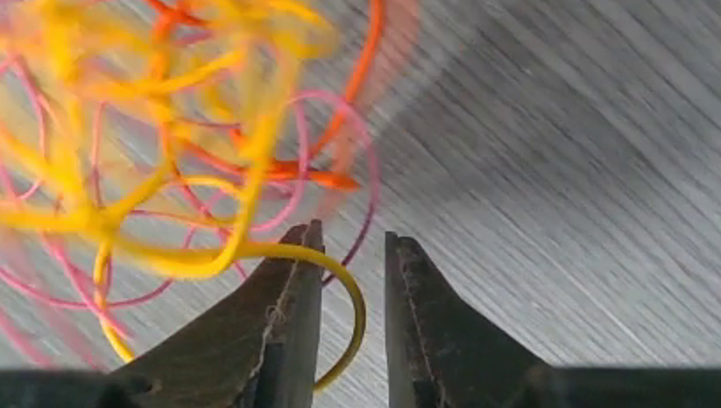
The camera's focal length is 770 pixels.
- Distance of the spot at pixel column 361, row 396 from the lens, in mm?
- 207 mm from the camera.
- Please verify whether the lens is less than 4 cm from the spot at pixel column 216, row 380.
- no
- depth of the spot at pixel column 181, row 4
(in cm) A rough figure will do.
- The depth is 16 cm.
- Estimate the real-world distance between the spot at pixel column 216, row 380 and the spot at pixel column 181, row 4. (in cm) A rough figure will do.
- That's roughly 10 cm.
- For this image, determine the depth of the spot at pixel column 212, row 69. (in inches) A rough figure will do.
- It's 6 in away.
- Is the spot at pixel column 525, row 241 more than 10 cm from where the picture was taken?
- yes
